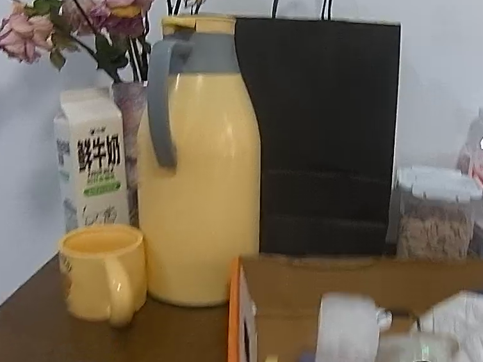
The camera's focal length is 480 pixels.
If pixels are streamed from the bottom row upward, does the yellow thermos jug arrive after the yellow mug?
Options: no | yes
yes
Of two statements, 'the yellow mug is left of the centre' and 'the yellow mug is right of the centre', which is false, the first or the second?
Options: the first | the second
the second
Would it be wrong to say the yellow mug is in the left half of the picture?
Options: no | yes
no
